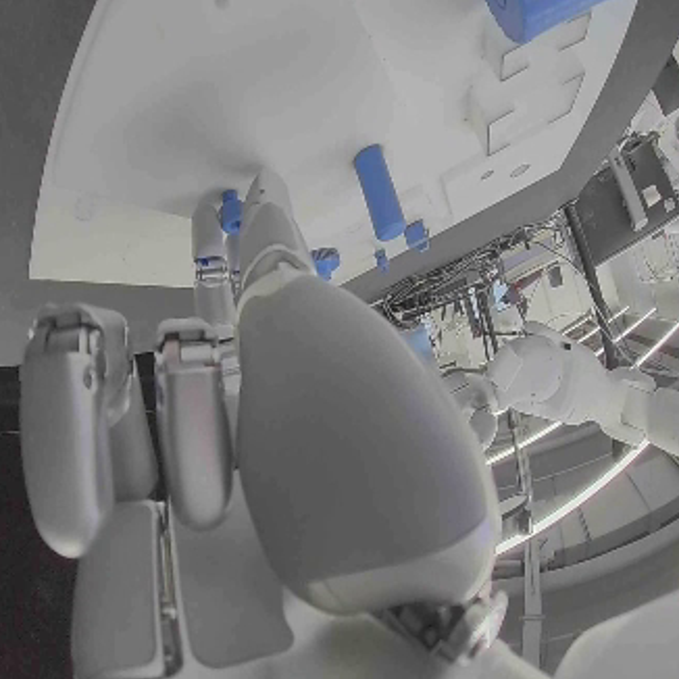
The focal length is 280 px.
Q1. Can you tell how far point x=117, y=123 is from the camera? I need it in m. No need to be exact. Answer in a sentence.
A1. Looking through the camera, point x=117, y=123 is about 0.07 m away.

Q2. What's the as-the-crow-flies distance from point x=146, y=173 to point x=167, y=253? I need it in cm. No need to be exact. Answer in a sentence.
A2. In the real scene, point x=146, y=173 and point x=167, y=253 are separated by 9 cm, point to point.

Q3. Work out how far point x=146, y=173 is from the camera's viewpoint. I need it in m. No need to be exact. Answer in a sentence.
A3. Measured from the camera, point x=146, y=173 is 0.09 m away.

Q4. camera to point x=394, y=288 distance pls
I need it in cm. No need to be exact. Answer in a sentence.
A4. The z-distance from the camera to point x=394, y=288 is 73 cm.

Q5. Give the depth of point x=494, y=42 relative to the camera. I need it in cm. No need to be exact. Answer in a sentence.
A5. The depth of point x=494, y=42 is 9 cm.

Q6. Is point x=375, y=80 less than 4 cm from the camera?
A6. No

